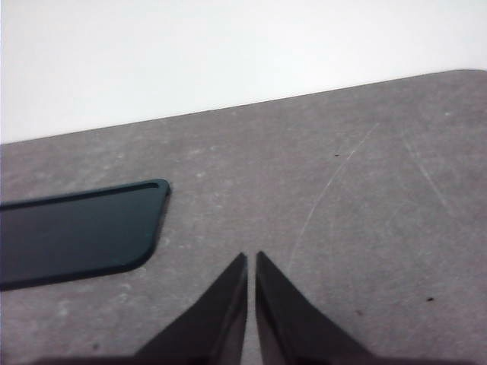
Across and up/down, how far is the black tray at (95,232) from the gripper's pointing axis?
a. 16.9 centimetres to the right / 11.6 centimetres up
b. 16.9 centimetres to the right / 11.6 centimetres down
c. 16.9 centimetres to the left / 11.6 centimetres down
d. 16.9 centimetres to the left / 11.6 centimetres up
c
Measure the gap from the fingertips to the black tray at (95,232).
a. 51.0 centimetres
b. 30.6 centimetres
b
